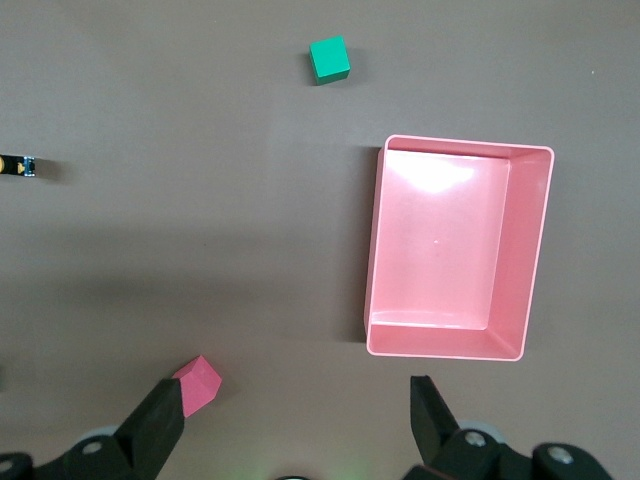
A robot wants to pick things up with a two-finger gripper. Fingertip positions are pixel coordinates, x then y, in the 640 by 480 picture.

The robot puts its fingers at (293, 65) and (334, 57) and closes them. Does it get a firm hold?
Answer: No

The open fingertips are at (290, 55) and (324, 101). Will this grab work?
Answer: No

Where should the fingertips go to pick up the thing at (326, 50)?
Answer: [[306, 68], [351, 57]]

